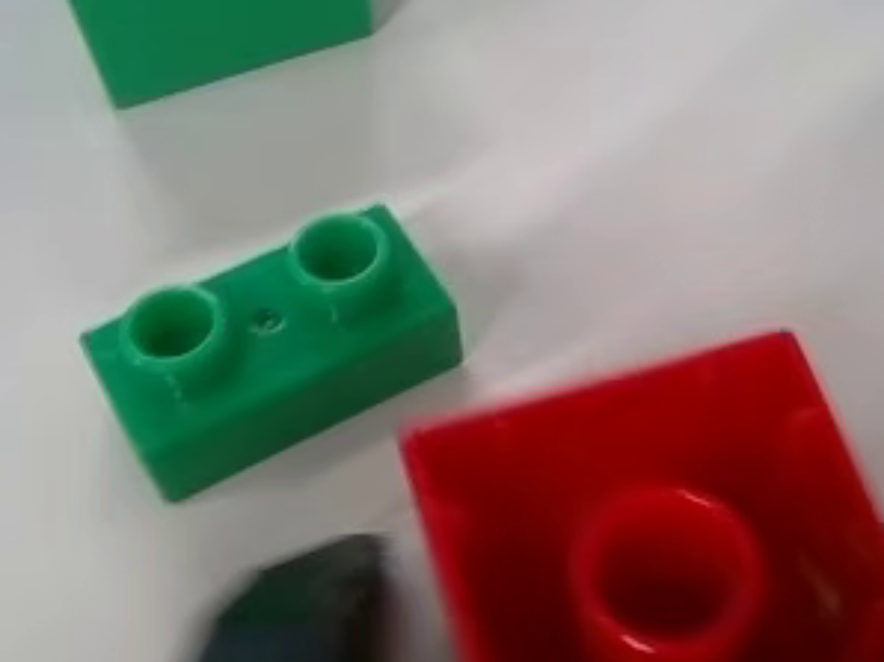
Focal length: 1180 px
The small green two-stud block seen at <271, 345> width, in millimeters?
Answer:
about 17 millimeters
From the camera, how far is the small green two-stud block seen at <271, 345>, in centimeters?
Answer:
about 10.6 centimeters
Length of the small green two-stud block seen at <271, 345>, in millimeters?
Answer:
about 31 millimeters
